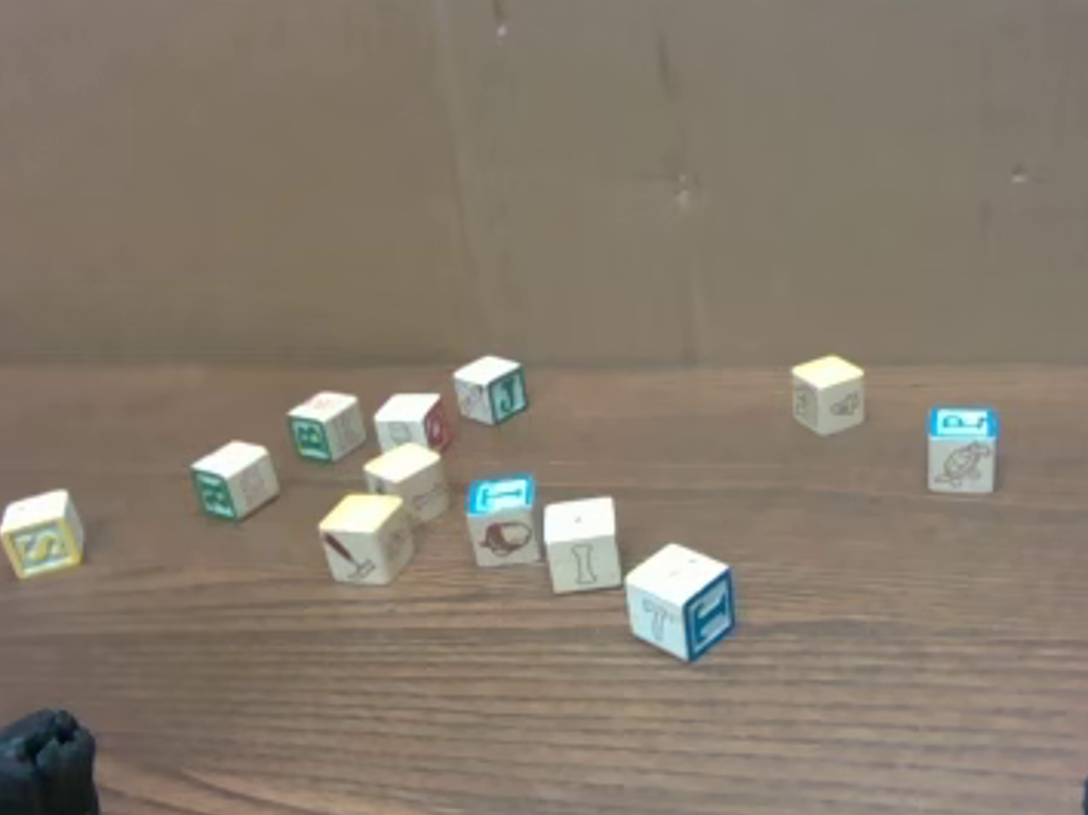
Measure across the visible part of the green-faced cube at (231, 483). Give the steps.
Physical span ≈ 4.3 cm
Edges: (201, 499), (272, 463)
Span in pixels = √((272 - 201)² + (499 - 463)²) = 80 px
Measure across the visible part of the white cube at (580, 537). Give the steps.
Physical span ≈ 3.8 cm
Edges: (576, 503), (588, 589)
Span in pixels = √((588 - 576)² + (589 - 503)²) = 87 px
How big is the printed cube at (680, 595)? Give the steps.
Physical span ≈ 4.4 cm
Edges: (680, 545), (680, 656)
Span in pixels = 656 - 545 = 111 px
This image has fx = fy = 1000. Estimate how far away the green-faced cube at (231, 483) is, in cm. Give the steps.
Depth = focal length · physical span / span in pixels = 1000 · 4.3 / 80 = 53.8 cm
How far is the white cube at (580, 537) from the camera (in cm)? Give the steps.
Depth = focal length · physical span / span in pixels = 1000 · 3.8 / 87 = 43.7 cm
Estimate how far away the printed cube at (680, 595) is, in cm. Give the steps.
Depth = focal length · physical span / span in pixels = 1000 · 4.4 / 111 = 39.6 cm
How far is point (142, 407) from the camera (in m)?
0.710
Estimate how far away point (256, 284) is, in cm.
74.6
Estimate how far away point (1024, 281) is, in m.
0.574
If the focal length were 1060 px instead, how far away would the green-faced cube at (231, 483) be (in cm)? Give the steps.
Depth = focal length · physical span / span in pixels = 1060 · 4.3 / 80 = 57.0 cm
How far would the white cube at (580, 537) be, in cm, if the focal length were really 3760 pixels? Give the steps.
Depth = focal length · physical span / span in pixels = 3760 · 3.8 / 87 = 164.2 cm
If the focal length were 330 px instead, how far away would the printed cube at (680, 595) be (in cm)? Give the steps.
Depth = focal length · physical span / span in pixels = 330 · 4.4 / 111 = 13.1 cm
